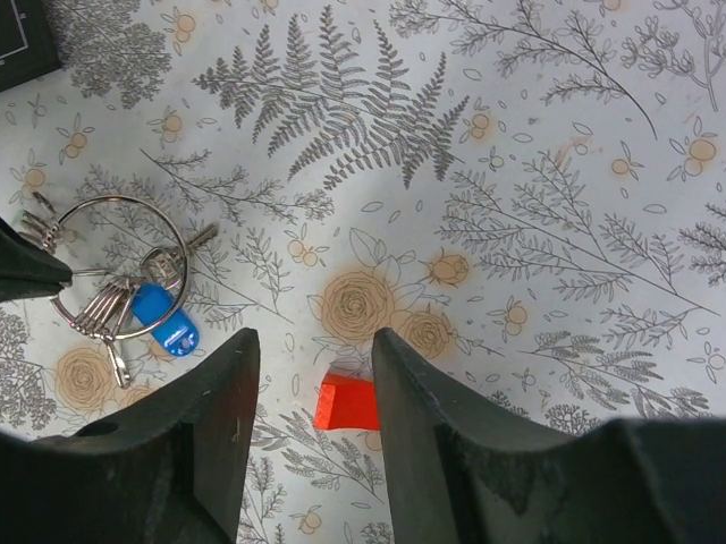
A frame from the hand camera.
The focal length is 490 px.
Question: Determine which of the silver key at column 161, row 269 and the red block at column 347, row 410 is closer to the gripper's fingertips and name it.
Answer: The red block

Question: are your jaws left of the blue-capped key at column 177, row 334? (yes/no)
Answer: No

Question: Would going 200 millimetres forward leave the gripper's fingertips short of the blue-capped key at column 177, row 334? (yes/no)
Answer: No

